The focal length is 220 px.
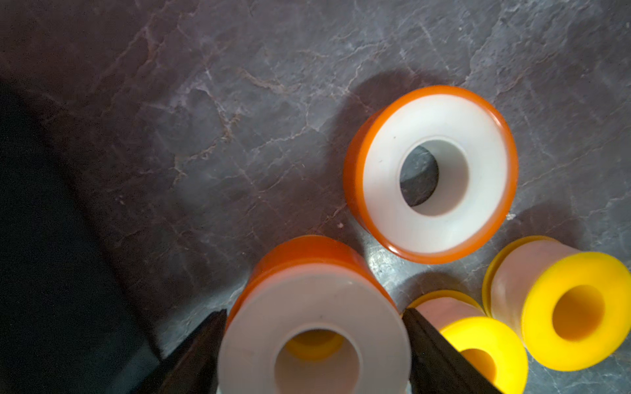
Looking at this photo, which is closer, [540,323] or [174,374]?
[174,374]

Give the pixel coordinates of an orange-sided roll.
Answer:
(307, 255)

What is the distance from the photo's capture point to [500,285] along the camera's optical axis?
0.12 m

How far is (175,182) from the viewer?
11.3 cm

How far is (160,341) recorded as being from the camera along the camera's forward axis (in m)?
0.12

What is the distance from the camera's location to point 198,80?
10.8cm

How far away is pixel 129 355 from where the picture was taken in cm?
10.5

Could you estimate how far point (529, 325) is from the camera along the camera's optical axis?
0.344 ft

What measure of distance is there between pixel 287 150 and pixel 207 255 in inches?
2.67

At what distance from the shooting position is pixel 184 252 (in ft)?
0.39

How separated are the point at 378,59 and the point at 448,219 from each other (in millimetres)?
79

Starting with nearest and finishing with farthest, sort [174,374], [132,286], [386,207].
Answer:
[174,374]
[386,207]
[132,286]

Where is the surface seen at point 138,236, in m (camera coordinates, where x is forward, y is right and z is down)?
(0.116, -0.091, 0.020)

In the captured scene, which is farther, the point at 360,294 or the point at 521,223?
the point at 521,223

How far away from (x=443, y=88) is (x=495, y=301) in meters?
0.11

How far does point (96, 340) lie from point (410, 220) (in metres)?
0.14

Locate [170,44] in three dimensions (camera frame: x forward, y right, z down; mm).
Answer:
(105, -68, -67)

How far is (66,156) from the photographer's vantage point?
109mm
